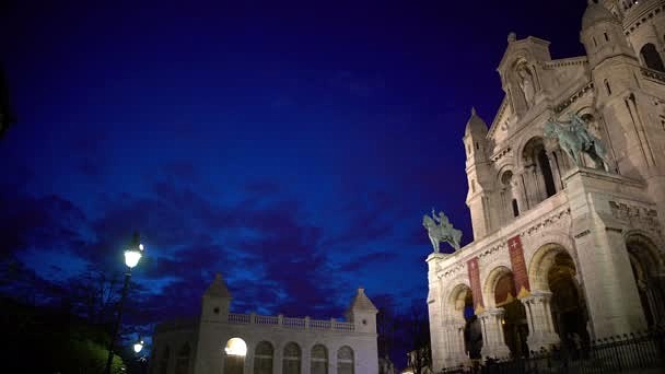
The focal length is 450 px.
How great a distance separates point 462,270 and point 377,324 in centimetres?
4039

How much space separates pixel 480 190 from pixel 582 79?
9.83 m

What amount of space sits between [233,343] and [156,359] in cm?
942

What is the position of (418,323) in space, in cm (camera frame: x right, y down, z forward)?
(1256, 1991, 6531)

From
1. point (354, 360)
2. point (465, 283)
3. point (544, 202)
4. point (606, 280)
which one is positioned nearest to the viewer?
point (606, 280)

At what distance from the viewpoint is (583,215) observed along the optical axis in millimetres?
18859

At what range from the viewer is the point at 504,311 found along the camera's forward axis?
86.8ft

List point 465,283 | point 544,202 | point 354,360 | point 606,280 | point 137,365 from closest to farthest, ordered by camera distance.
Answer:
point 606,280 → point 544,202 → point 465,283 → point 354,360 → point 137,365

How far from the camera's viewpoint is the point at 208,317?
41.0 metres

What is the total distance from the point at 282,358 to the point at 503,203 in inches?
1009

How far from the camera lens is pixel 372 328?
48406 millimetres

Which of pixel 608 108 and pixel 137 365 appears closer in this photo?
pixel 608 108

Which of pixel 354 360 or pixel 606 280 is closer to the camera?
pixel 606 280

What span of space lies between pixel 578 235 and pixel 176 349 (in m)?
37.6

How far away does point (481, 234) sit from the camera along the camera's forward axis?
1247 inches

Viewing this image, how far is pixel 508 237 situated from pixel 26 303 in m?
27.1

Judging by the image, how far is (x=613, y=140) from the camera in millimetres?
23531

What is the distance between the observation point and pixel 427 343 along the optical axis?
58406mm

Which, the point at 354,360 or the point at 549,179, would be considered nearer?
the point at 549,179

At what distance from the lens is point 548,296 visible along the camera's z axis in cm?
2156

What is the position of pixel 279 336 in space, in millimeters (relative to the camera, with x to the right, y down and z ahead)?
(-5212, 14668, 43875)

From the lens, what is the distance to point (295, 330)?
44781mm

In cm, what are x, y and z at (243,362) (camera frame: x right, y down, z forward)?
(-829, 1633, 4153)
